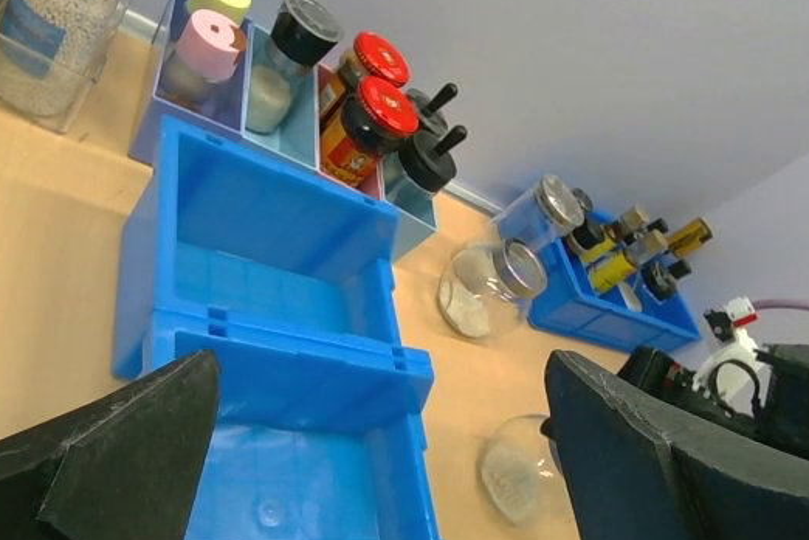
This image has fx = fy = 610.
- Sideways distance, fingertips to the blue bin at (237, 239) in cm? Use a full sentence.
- The left/right displacement of the blue bin at (237, 239) relative to the tool tip is 13.2 centimeters left.
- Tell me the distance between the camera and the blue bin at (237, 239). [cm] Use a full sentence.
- Relative to the camera, the blue bin at (237, 239) sits at a depth of 50.0 centimeters.
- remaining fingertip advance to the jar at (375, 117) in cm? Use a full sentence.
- The approach depth from the fingertips to the jar at (375, 117) is about 37.2 centimeters.
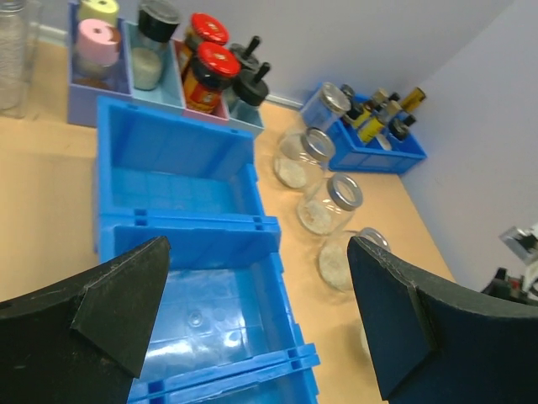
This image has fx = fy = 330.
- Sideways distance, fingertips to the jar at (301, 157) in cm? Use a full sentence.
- The left/right displacement of the jar at (301, 157) relative to the tool tip is 6.0 centimeters right.
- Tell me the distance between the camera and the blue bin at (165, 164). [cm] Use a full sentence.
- Relative to the camera, the blue bin at (165, 164) sits at a depth of 47.0 centimeters.
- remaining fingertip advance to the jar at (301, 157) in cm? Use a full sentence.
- The approach depth from the fingertips to the jar at (301, 157) is about 35.2 centimeters.
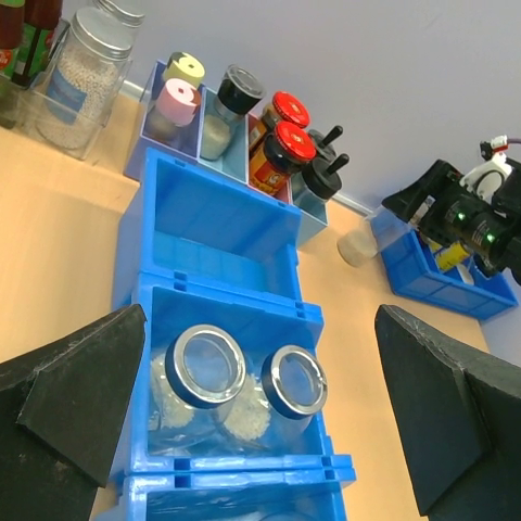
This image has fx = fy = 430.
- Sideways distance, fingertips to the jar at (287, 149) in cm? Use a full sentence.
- The left/right displacement of the jar at (287, 149) relative to the tool tip is 2.1 centimeters right.
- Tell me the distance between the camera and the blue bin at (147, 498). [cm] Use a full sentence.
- Relative to the camera, the blue bin at (147, 498) sits at a depth of 28.6 centimeters.
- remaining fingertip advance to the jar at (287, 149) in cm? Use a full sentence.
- The approach depth from the fingertips to the jar at (287, 149) is about 38.2 centimeters.
